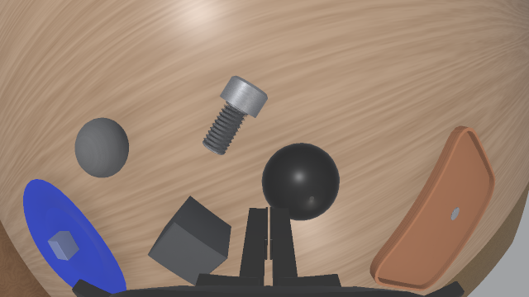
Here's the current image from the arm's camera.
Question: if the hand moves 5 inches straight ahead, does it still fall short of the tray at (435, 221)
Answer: no

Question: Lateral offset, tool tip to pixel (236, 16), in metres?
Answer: Roughly 0.027 metres to the left.

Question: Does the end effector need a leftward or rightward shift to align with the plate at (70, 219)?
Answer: I'm going with left.

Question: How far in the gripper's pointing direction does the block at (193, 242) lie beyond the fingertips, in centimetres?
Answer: Roughly 2.4 centimetres.

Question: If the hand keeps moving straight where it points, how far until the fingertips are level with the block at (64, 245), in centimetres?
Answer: 2.2 centimetres.

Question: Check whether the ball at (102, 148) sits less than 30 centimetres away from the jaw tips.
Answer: yes

